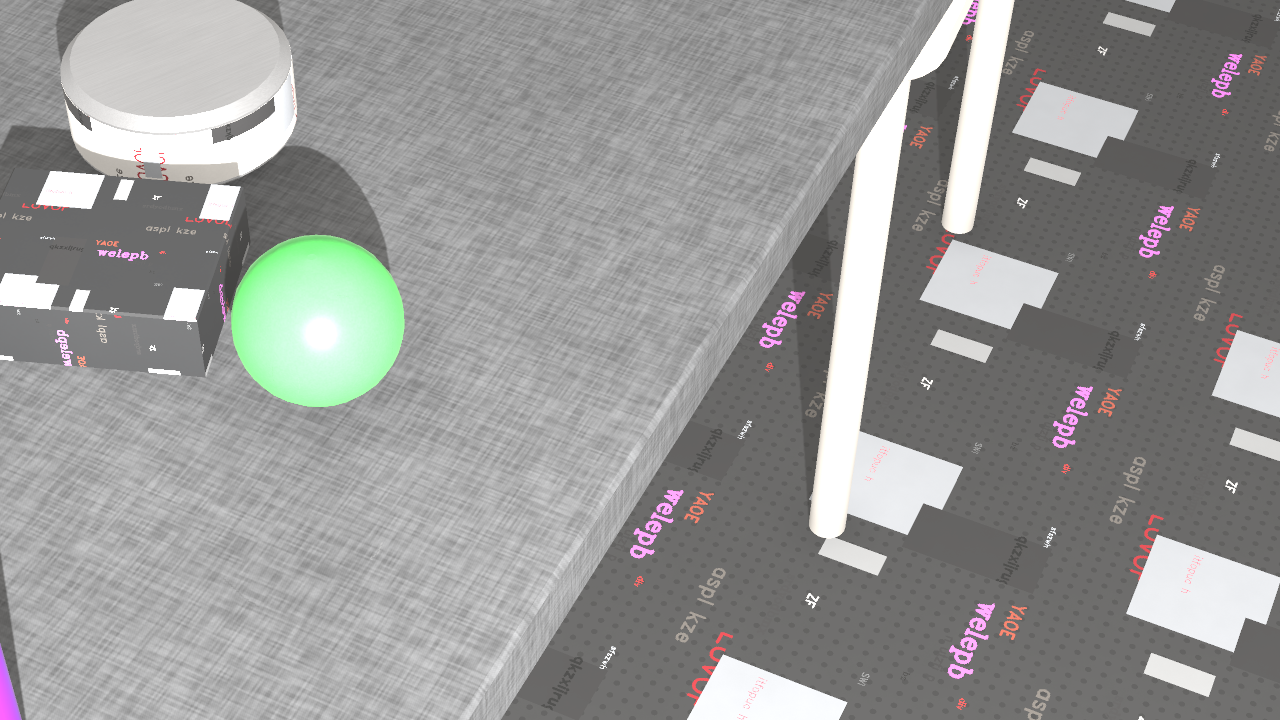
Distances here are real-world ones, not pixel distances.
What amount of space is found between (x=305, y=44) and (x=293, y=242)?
0.188 metres

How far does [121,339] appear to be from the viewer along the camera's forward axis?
733 millimetres

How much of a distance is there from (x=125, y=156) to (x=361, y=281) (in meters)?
0.143

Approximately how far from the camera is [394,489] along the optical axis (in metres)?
0.710

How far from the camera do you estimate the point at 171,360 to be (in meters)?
0.738

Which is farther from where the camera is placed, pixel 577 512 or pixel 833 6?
pixel 833 6

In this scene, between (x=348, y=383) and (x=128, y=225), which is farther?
(x=128, y=225)

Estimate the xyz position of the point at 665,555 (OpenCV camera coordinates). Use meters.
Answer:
(0.019, 0.147, 1.647)

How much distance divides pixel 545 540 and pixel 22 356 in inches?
7.66

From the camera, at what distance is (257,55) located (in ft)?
2.671

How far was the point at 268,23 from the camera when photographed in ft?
2.718

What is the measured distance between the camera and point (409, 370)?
0.748m

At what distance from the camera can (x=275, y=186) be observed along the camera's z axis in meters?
0.815

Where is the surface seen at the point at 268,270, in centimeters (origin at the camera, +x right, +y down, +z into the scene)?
(-11.9, -2.9, 70.4)

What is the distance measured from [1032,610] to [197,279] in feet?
3.310

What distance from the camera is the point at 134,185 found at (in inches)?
30.34

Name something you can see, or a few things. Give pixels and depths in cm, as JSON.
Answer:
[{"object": "box", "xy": [117, 270], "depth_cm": 73.9}, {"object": "can", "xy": [180, 90], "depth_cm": 79.8}]

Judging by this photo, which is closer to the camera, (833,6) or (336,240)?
(336,240)
